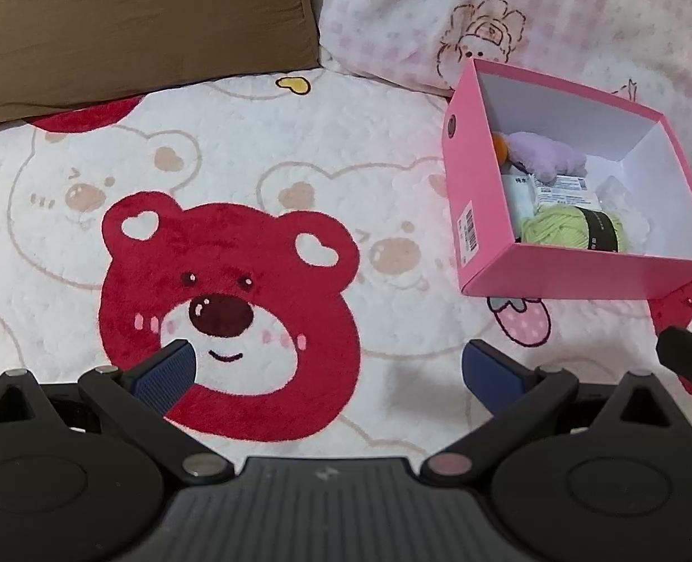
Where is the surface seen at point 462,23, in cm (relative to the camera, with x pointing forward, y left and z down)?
(39.1, -13.6, -28.4)

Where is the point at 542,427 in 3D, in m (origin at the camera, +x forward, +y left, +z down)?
(0.076, -0.041, 0.031)

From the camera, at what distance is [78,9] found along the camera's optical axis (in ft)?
1.032

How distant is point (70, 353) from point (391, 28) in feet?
1.526

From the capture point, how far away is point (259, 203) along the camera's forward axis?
0.393 meters

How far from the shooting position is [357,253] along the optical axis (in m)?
0.389

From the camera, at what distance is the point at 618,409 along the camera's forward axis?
0.073m

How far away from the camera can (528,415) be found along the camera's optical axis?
0.251 feet

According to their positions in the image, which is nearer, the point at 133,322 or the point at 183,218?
the point at 133,322

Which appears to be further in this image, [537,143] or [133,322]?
[537,143]

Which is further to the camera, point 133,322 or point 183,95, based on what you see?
point 183,95

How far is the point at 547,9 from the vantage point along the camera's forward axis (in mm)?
365

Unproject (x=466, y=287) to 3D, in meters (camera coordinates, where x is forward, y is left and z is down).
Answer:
(0.371, -0.110, 0.007)

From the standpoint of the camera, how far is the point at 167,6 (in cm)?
34.4

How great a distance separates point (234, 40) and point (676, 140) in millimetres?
544

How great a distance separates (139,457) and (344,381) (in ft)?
0.924

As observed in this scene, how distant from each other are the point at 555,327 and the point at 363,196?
237mm

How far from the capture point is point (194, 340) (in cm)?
32.8

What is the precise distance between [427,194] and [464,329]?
0.146 meters

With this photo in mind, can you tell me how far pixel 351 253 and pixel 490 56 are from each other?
28.7 centimetres

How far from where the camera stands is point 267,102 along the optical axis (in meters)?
0.437
